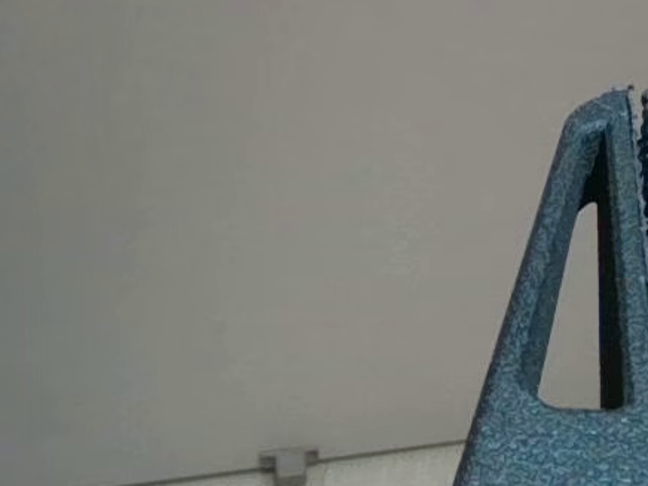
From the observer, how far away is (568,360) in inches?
34.42

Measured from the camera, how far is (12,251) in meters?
0.765

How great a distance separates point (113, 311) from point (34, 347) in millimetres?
71

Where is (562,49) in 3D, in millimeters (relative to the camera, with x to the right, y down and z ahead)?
(168, -139, 661)

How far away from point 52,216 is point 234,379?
218 mm

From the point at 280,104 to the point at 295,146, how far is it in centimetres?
3.7

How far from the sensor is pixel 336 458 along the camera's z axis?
944 millimetres

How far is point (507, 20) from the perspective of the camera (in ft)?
2.115

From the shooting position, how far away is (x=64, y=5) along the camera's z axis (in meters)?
0.638

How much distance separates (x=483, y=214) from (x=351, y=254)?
11.0 cm

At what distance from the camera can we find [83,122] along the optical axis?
69.6 cm

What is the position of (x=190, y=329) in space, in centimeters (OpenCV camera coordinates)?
(-10.4, 6.8, 82.7)

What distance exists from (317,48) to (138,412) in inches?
15.22

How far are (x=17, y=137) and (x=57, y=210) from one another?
0.212 feet

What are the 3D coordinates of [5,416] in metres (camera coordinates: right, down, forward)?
(-0.257, 0.142, 0.880)

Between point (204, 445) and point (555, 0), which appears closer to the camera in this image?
point (555, 0)

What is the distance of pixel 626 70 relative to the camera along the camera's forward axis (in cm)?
66.6

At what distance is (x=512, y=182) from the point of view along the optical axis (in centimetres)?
73.9

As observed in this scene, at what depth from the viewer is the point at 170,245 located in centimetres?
77.0
